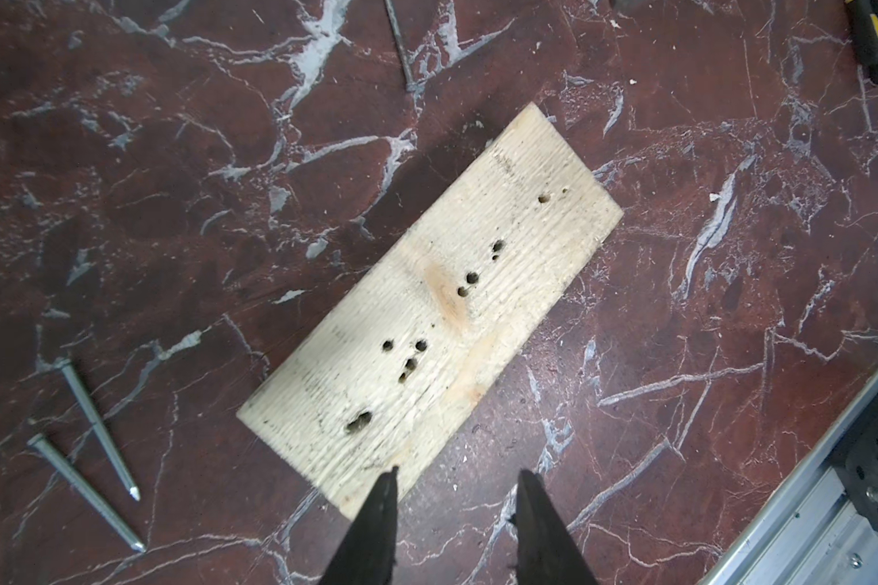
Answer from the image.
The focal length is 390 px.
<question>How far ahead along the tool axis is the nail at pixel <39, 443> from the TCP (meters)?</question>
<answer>0.058</answer>
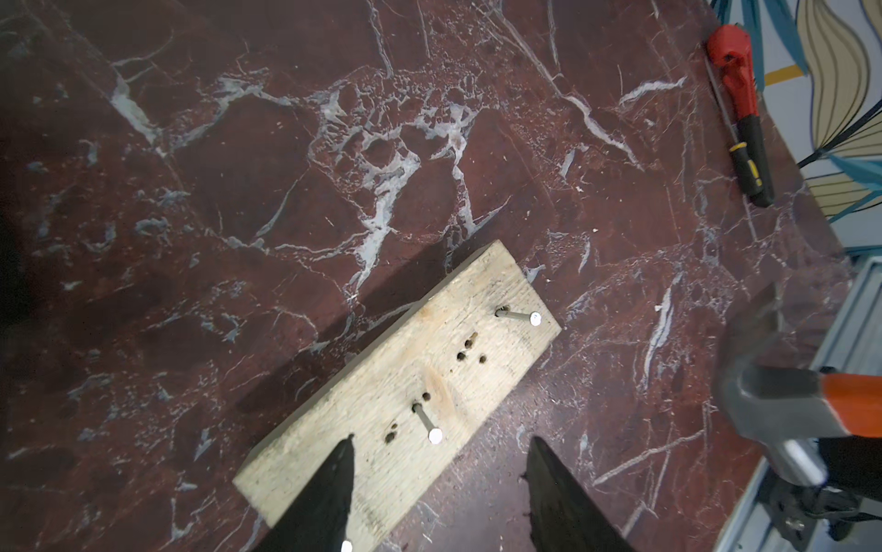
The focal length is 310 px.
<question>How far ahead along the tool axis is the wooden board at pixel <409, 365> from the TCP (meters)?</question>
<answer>0.083</answer>
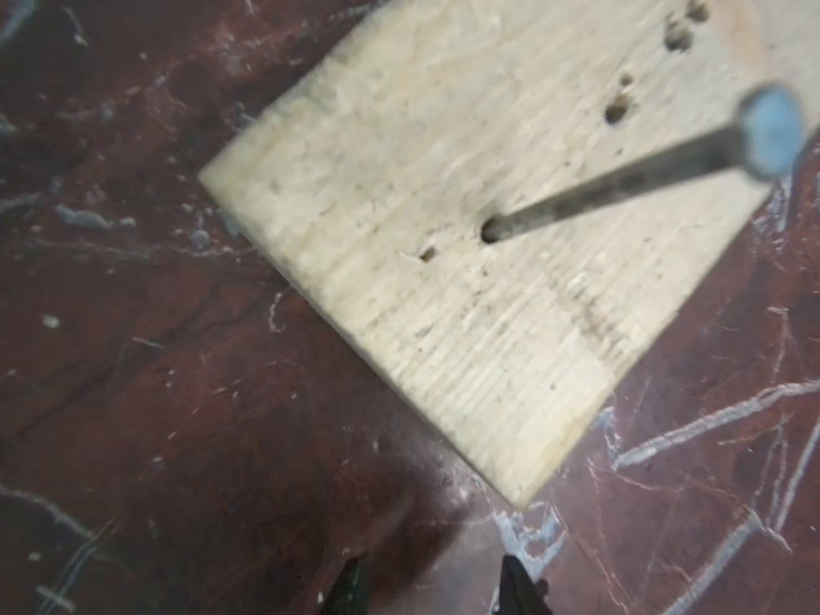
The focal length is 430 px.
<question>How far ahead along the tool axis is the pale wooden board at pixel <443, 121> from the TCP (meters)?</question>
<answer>0.024</answer>
